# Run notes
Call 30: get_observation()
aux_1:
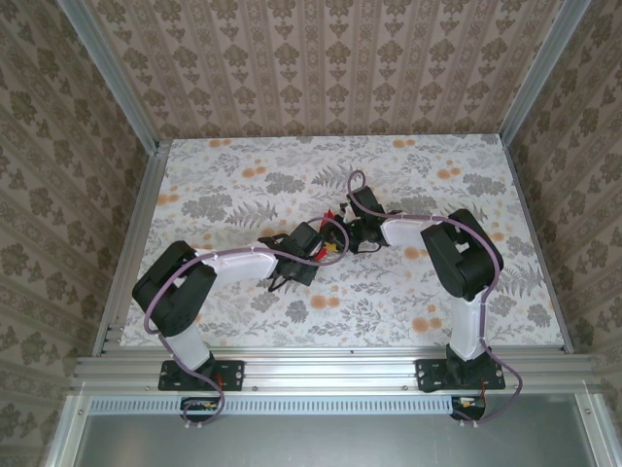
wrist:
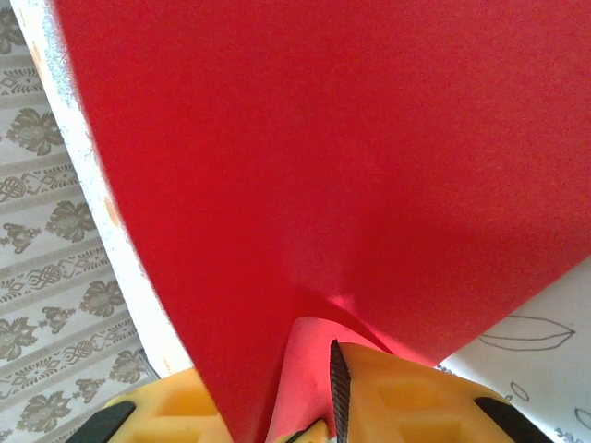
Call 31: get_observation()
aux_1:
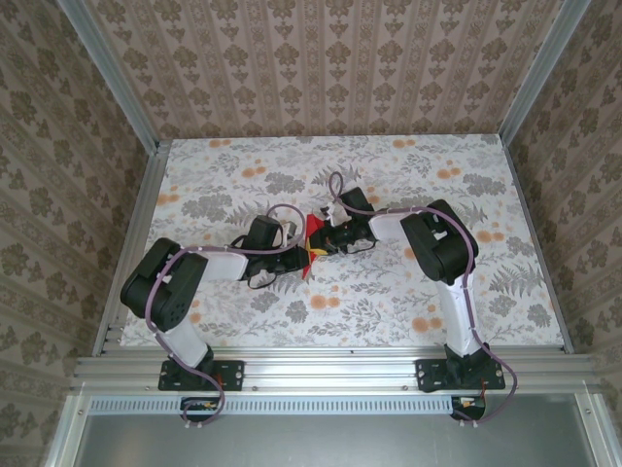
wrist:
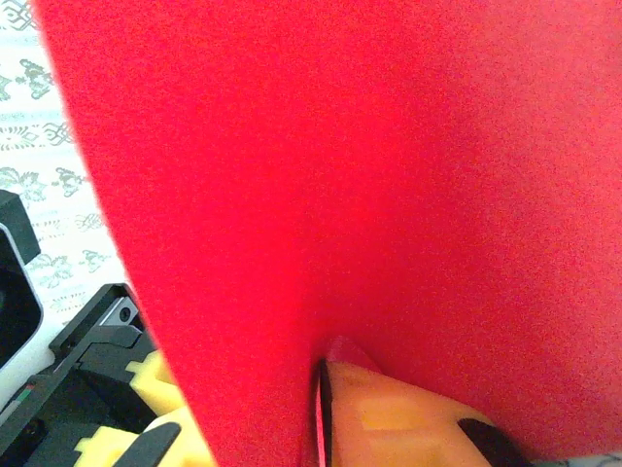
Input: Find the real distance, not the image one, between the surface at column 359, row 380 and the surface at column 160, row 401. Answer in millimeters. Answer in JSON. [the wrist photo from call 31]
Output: {"estimate_mm": 75}
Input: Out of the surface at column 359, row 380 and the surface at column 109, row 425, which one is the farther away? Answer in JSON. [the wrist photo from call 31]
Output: {"estimate": "surface at column 109, row 425"}
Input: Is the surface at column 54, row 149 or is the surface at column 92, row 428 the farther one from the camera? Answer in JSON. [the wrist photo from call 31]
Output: {"estimate": "surface at column 54, row 149"}
